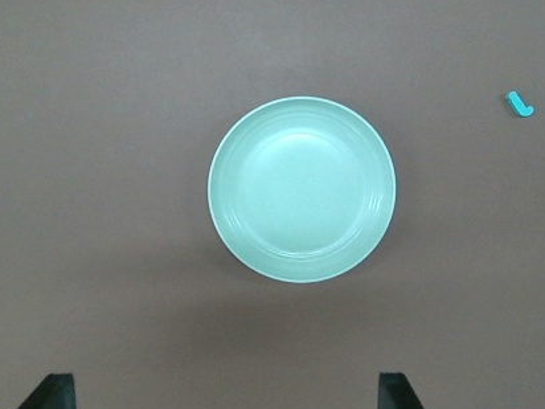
(1) Distance of the spot at pixel <390, 195> from the lens?
(A) 54 cm (B) 34 cm (C) 13 cm (D) 21 cm
Solution: (A) 54 cm
(2) Not the pixel distance, the real one: how far is the spot at pixel <106, 119> from the spot at pixel <308, 60>?
(A) 23 cm (B) 11 cm (C) 46 cm
Solution: (A) 23 cm
(3) Distance of the spot at pixel <62, 213> from the lens?
(A) 56 cm (B) 99 cm
Solution: (A) 56 cm
(4) I'd like the distance from the camera to the spot at pixel <148, 183>.
(A) 12 cm (B) 56 cm (C) 26 cm
Solution: (B) 56 cm
(5) Estimate, in the real 3D scene, the distance from the spot at pixel <148, 183> to the spot at pixel <29, 50>.
(A) 12 cm (B) 19 cm
Solution: (B) 19 cm
